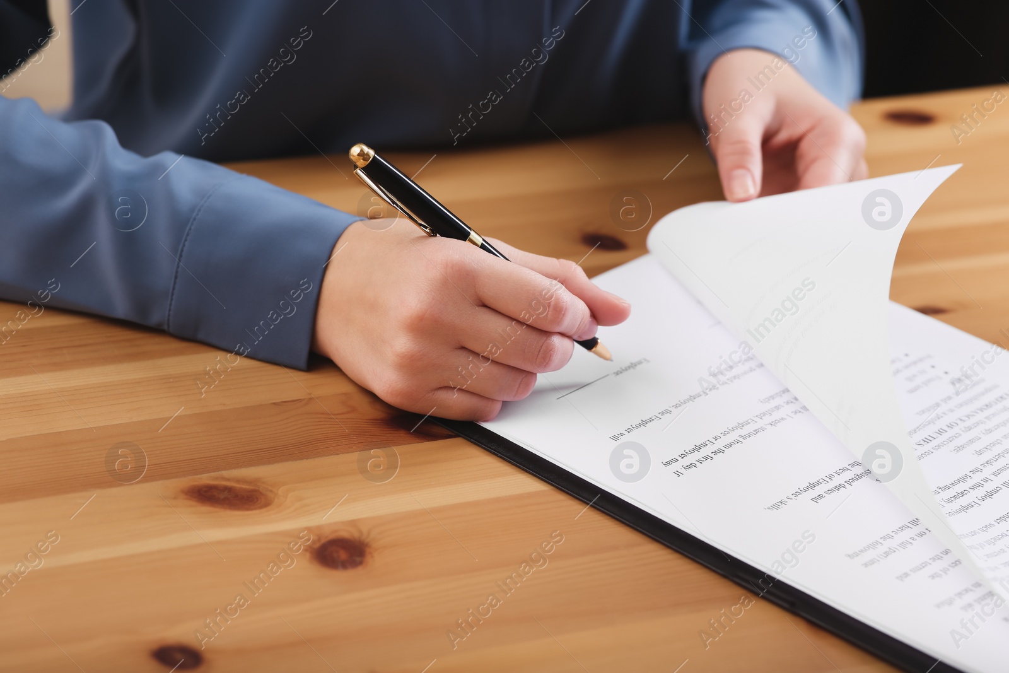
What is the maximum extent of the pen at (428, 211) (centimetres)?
Roughly 13.0 cm.
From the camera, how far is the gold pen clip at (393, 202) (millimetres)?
Roughly 399 mm.
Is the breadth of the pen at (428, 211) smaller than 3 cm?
Yes.
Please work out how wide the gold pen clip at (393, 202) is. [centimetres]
Roughly 0.3 cm.
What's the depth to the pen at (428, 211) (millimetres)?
Roughly 401 mm.
